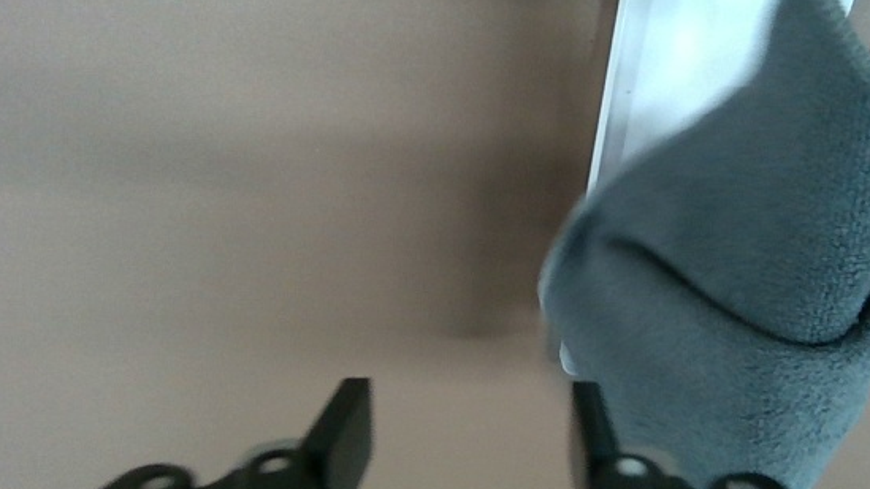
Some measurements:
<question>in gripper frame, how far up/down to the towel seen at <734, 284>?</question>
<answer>31 millimetres up</answer>
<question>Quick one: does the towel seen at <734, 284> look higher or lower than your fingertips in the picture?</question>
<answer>higher</answer>
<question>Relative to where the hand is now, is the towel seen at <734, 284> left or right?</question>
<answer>right</answer>
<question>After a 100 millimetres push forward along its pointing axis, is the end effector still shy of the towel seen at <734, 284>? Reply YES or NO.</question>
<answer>NO</answer>
